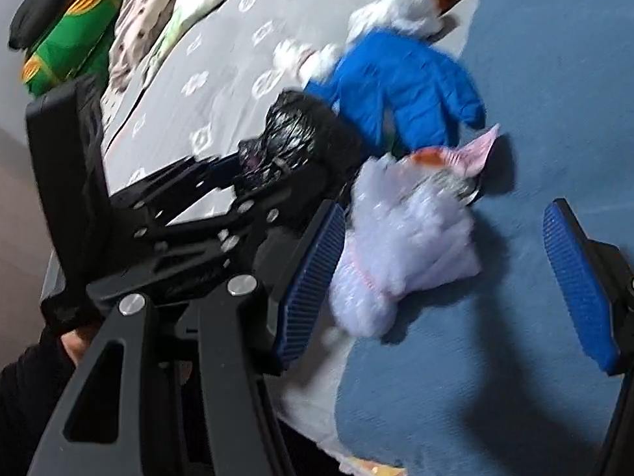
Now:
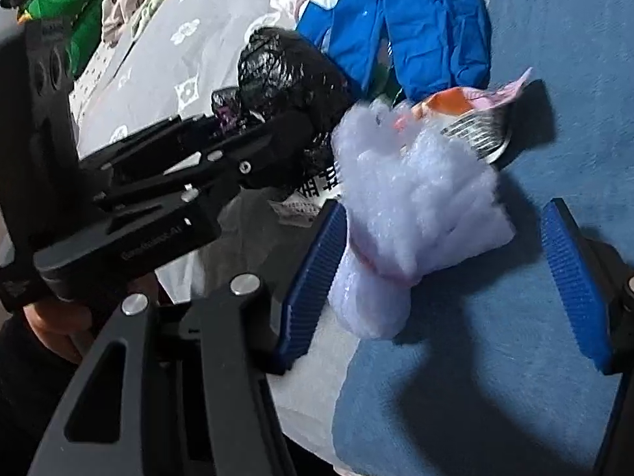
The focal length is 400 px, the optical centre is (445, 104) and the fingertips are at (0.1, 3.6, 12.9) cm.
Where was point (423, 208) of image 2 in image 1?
[416, 242]
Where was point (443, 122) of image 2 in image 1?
[422, 168]
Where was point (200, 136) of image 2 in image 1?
[216, 176]
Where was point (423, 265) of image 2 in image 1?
[410, 285]
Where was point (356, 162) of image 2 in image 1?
[366, 206]
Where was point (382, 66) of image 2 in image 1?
[388, 130]
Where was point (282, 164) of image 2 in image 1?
[304, 211]
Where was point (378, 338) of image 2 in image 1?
[371, 337]
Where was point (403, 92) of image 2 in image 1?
[408, 147]
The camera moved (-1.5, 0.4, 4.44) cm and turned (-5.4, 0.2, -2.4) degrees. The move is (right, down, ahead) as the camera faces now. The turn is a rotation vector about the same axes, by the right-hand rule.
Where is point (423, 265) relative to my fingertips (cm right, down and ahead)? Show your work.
Same point in image 1: (410, 285)
Lens distortion: too large to triangulate
Depth ≈ 11.8 cm
Right of the camera ≈ -0.7 cm
Down from the camera ≈ 5.1 cm
From the fingertips = (right, down, depth) - fingertips = (-0.7, 5.1, 11.8) - (0.1, 3.6, 12.9) = (-0.8, 1.5, -1.1) cm
Is that point where the fingertips would close? maybe
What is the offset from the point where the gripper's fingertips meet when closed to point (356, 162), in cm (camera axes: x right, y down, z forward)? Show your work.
Same point in image 1: (366, 206)
Lens distortion: too large to triangulate
Depth ≈ 12.6 cm
Right of the camera = (x - centre x) * depth / focal length = (356 - 445) * 12.6 / 400 = -2.8 cm
Down from the camera = (y - centre y) * depth / focal length = (162 - 104) * 12.6 / 400 = 1.8 cm
From the fingertips = (right, down, depth) - fingertips = (-2.8, 1.8, 12.6) - (0.1, 3.6, 12.9) = (-2.9, -1.8, -0.3) cm
Is that point where the fingertips would close? maybe
